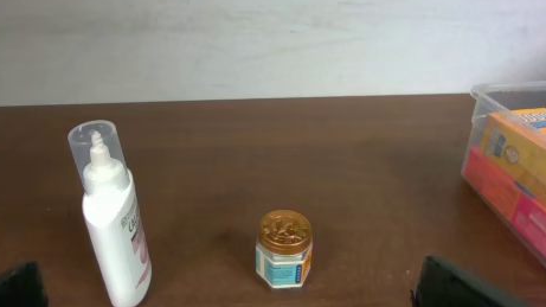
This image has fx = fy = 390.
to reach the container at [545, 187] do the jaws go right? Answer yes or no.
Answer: Yes
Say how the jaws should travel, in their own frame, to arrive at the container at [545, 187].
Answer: Right 25.1 centimeters, down 9.5 centimeters and forward 18.9 centimeters
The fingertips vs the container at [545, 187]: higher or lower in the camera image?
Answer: Lower
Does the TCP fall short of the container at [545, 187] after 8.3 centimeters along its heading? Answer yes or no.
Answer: Yes
